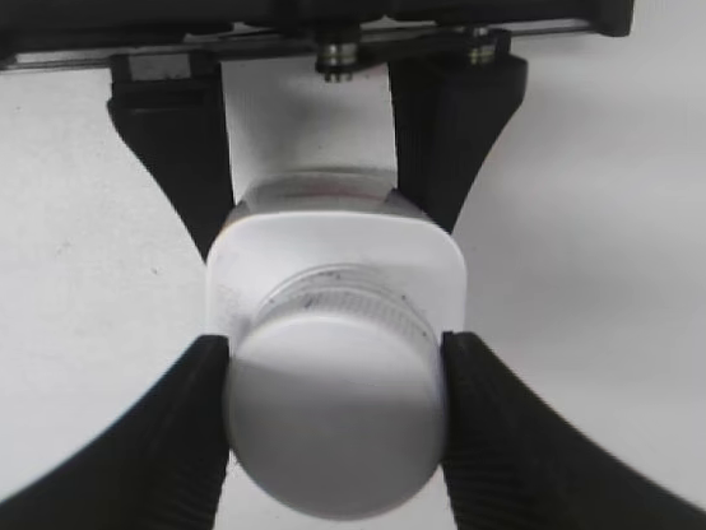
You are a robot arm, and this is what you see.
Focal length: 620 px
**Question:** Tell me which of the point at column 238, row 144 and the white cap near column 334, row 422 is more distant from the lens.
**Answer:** the point at column 238, row 144

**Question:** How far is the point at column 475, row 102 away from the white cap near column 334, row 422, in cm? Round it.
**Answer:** 7cm

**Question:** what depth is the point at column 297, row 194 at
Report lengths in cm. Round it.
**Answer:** 13cm

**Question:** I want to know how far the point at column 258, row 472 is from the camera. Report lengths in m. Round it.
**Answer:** 0.10m

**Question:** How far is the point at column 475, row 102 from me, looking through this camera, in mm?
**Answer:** 130mm

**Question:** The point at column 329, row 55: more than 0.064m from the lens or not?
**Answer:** yep

